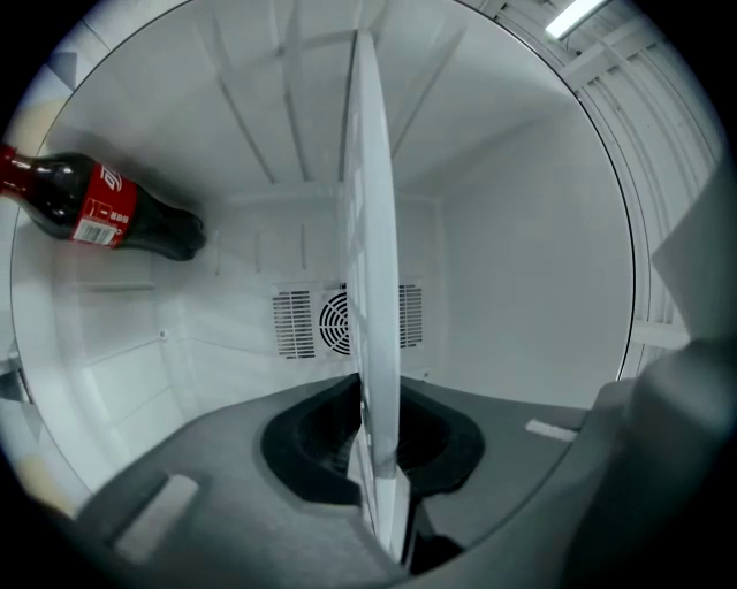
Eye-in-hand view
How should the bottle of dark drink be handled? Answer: Grip it around the middle and avoid shaking it
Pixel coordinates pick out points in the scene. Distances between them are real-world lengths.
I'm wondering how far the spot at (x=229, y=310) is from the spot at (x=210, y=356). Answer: 80 millimeters
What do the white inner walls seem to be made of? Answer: They seem to be made of smooth molded plastic.
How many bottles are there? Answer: Just one
